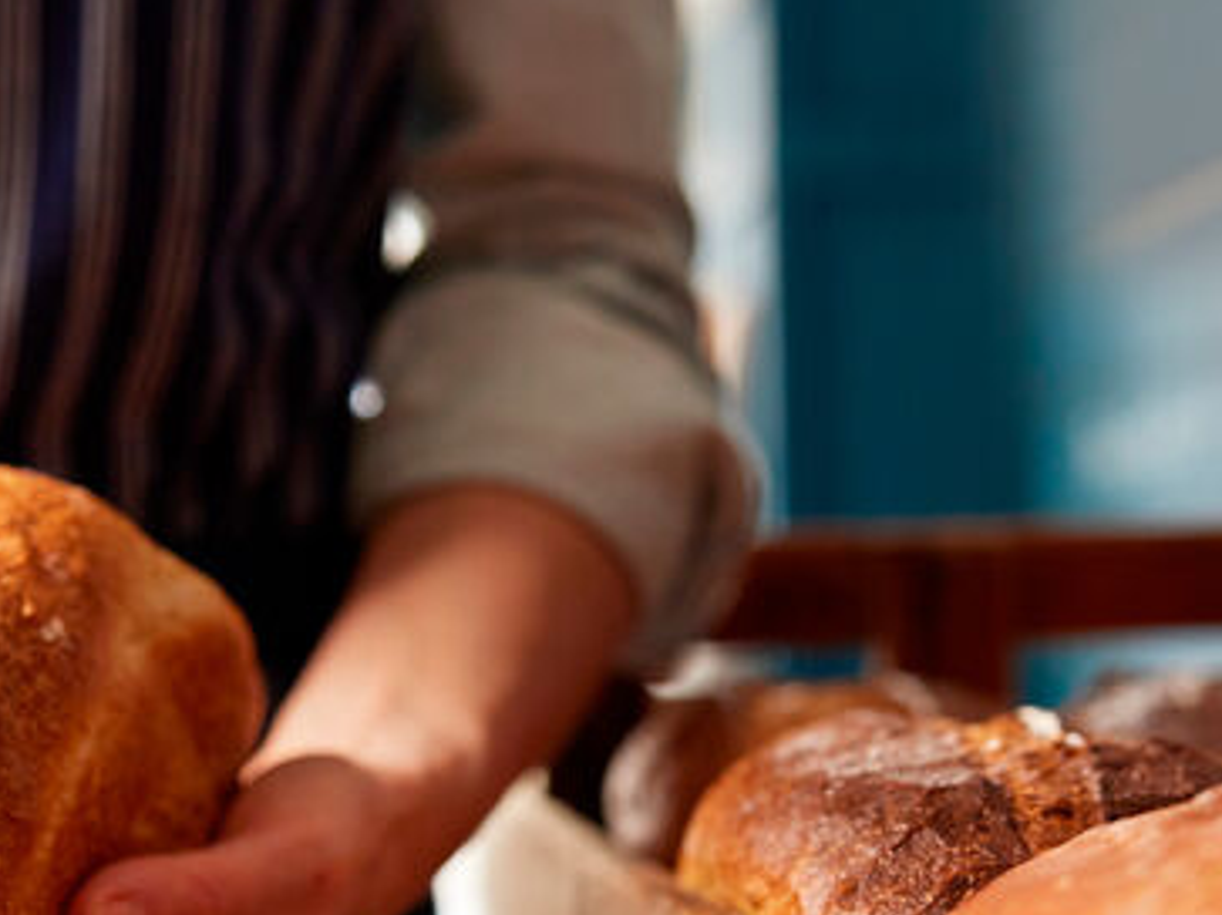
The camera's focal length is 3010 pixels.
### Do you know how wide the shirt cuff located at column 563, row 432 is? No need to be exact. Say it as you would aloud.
eleven centimetres

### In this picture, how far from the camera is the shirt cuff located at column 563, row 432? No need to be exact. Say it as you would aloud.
seventy-six centimetres

